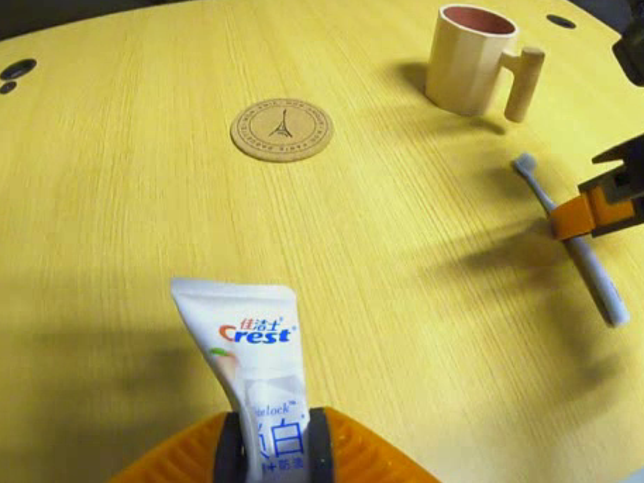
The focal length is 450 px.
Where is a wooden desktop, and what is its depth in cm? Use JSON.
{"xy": [55, 237], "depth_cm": 30.3}
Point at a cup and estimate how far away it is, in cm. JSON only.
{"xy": [471, 58], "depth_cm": 34.1}
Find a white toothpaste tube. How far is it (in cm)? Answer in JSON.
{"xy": [252, 358], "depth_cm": 12.9}
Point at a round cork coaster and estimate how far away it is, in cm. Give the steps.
Location: (281, 128)
Opposite edges: (230, 130), (331, 130)
Span in the image = 331 - 230 = 101 px
True span ≈ 8.7 cm
Depth = focal length * true span / span in the image = 450 * 8.7 / 101 = 38.8 cm
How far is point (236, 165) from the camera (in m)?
0.351
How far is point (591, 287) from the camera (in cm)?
26.5
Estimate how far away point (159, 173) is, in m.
0.346
